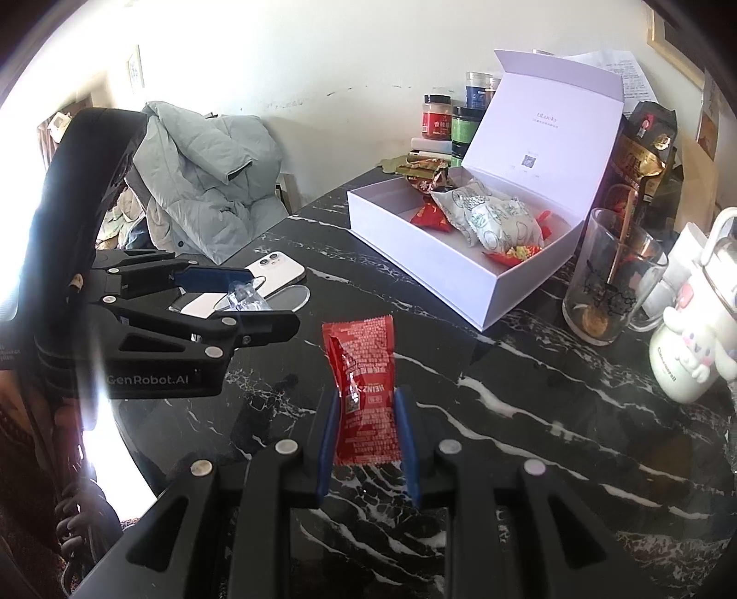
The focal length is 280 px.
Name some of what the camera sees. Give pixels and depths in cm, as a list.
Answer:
- red sauce sachet (364, 387): 12.4 cm

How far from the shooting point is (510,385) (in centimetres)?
19.7

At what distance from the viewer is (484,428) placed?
17.6 cm

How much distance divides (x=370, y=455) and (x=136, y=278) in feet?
0.528

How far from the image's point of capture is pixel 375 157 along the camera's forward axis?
0.693 m

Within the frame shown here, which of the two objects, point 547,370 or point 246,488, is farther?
point 547,370

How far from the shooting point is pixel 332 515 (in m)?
0.144

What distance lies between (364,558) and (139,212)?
81.15 inches

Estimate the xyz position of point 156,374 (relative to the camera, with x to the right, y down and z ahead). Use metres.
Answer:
(-0.073, 0.019, 0.078)

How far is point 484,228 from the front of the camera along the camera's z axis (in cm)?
28.4

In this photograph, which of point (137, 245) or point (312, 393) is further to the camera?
point (137, 245)

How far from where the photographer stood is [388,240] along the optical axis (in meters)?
0.302

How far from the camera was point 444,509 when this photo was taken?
0.141m

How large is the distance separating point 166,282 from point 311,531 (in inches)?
7.19

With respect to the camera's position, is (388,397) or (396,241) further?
(396,241)

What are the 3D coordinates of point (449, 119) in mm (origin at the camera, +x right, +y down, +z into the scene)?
(180, -431, 481)

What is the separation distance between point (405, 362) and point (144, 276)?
0.197 metres

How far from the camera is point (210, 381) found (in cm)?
9.4
